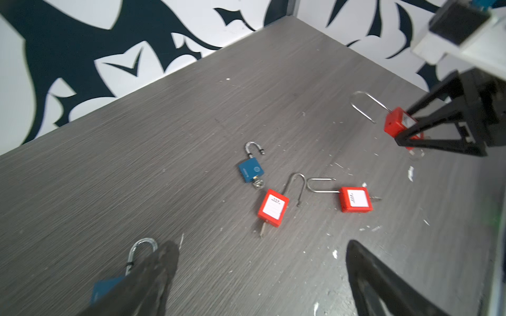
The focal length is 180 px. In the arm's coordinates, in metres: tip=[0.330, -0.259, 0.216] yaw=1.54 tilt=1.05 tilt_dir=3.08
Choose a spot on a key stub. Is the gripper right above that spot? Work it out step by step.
Key stub: pixel (257, 184)
Spot straight below the gripper: (250, 268)
Gap right in the picture ≈ 0.010 m
Gap up in the picture ≈ 0.119 m
Picture right, in the arm's axes = (cos(yaw), sin(yaw)) = (cos(1.54), sin(1.54)) = (0.031, 1.000)
Picture up, in the arm's axes = (-sin(yaw), cos(yaw)) = (-1.000, 0.031)
Move = gap right × picture right + gap up × picture up = 0.010 × (0.031, 1.000) + 0.119 × (-1.000, 0.031) = (-0.119, 0.014) m
Target = tip + move = (0.330, -0.259) + (-0.119, 0.014) = (0.211, -0.245) m
Distance to move = √((-0.119)² + 0.014²) = 0.120 m
Lined up (within 0.02 m)? 0.120 ≥ 0.02, so no
